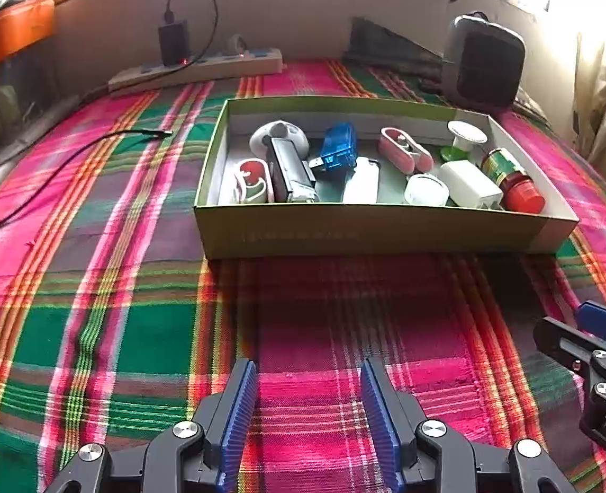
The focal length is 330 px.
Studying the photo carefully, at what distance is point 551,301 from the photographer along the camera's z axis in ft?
0.520

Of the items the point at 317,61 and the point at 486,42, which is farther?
the point at 317,61

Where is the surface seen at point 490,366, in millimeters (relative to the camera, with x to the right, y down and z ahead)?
(91, 55, 130)

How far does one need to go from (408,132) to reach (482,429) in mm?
243

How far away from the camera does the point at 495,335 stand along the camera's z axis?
0.468ft

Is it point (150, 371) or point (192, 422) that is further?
point (150, 371)

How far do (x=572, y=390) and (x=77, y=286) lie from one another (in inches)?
11.12

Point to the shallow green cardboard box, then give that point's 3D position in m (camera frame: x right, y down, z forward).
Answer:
(376, 232), at (0.037, -0.007, 0.163)

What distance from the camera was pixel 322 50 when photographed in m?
0.491

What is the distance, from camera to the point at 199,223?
5.92 inches

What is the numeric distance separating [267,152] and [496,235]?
0.155 metres

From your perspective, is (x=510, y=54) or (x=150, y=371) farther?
(x=510, y=54)

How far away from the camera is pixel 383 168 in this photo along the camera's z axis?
0.776 ft

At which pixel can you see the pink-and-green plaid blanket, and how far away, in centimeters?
(84,336), 13.4 centimeters

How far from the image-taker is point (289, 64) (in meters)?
0.459

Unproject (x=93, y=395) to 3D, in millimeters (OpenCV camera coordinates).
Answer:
(-95, 64, 113)

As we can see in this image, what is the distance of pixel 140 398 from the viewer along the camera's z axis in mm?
116

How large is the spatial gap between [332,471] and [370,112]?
0.848 feet

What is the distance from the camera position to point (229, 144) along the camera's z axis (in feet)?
0.832
